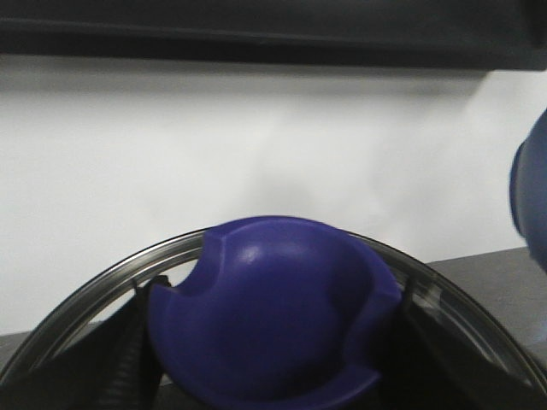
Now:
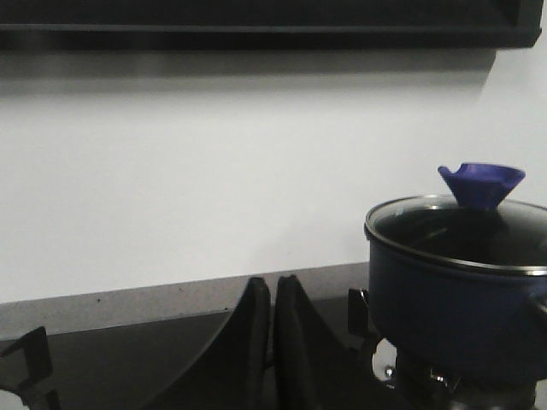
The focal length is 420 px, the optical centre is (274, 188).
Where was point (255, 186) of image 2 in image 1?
[190, 211]
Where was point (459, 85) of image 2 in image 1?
[444, 99]
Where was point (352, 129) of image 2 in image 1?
[315, 146]
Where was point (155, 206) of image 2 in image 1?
[52, 239]
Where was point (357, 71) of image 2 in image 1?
[333, 77]
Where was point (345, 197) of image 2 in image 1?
hidden
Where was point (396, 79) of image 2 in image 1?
[376, 90]
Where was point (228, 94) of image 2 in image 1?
[158, 101]
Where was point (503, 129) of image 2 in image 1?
[476, 147]
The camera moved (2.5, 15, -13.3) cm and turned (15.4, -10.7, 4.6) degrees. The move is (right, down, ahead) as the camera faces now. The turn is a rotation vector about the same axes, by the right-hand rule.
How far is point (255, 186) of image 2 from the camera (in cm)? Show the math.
In image 1: (190, 211)
Lens distortion: small
Corrected for the turn = (190, 211) rotated by (-15.4, 10.7, -4.6) degrees = (274, 331)
Parallax in y = 331 - 186 = 145 px
Pixels from centre = 331 - 188 = 143 px
Depth = (focal length · move down - pixels from centre · move ahead) / parallax = (420 · 15 - 143 · (-13.3)) / 145 = (6300 - (-1901.9)) / 145 = 8201.9 / 145 = 56.6 cm
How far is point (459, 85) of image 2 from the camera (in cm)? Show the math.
In image 1: (444, 99)
Lens distortion: small
Corrected for the turn = (444, 99) rotated by (-15.4, 10.7, -4.6) degrees = (534, 193)
Parallax in y = 193 - 85 = 108 px
Pixels from centre = 193 - 188 = 5 px
Depth = (focal length · move down - pixels from centre · move ahead) / parallax = (420 · 15 - 5 · (-13.3)) / 108 = (6300 - (-66.5)) / 108 = 6366.5 / 108 = 58.9 cm
